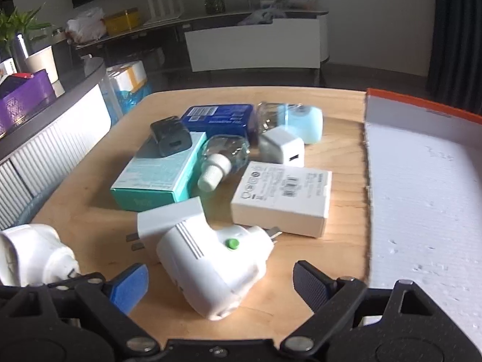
1. Does the white charger box seen at x=290, y=199 have a width larger than 40 millimetres? Answer yes or no.
yes
2. Tell me the distance from the camera to the green button. Report lengths in mm. Just the number.
160
3. The white charger box seen at x=290, y=199 is how far from the camera? Report lengths in mm. Just the number.
205
4. Distance between the green button seen at x=231, y=243 and the white charger box seen at x=290, y=199 please
Report lengths in mm. Just the number.
71
